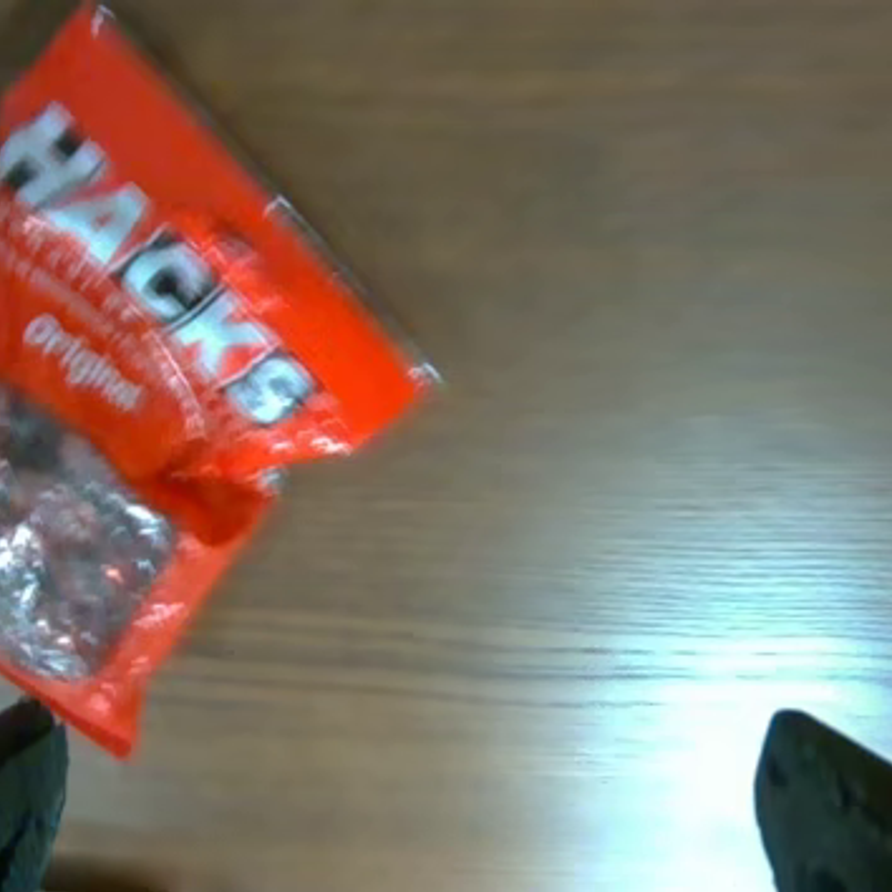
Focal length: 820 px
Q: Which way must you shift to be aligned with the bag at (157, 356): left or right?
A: Looks like left.
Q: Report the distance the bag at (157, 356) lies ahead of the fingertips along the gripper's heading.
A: Estimated 117 millimeters.
